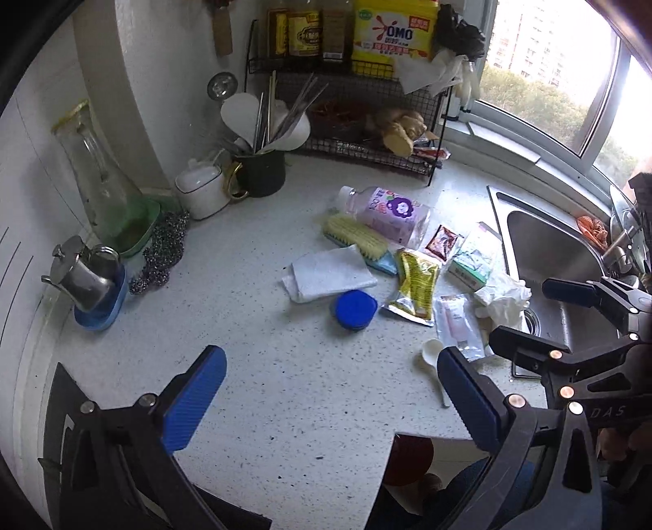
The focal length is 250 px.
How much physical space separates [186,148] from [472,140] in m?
0.566

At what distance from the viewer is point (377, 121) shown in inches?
16.33

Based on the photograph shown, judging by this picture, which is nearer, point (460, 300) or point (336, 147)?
point (460, 300)

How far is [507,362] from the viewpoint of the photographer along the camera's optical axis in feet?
0.790

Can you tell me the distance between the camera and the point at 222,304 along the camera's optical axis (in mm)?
280

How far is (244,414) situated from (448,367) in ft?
0.691

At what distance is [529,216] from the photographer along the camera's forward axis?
16.02 inches

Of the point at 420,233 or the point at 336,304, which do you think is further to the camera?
the point at 420,233

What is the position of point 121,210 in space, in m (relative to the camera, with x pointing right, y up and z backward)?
(-0.314, 0.094, -0.270)

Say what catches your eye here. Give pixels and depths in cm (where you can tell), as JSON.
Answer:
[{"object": "blue lid", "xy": [354, 309], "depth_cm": 26.3}, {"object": "yellow brush", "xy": [359, 241], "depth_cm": 30.9}, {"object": "wire rack", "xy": [366, 109]}, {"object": "white spoon", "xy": [434, 359]}, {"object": "red sachet", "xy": [441, 241], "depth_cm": 33.7}, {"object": "purple-labelled plastic bottle", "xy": [387, 212], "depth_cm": 30.1}]

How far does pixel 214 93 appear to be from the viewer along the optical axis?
29.3 centimetres

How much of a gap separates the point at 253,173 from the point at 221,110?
0.132m

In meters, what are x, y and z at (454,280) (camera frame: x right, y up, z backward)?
(0.169, -0.010, -0.306)

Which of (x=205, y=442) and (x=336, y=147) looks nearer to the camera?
(x=205, y=442)

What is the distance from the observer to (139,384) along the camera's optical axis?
0.214 metres

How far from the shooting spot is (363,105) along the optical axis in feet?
1.371

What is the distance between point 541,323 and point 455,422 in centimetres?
21.2

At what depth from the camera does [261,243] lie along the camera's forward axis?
0.331 m
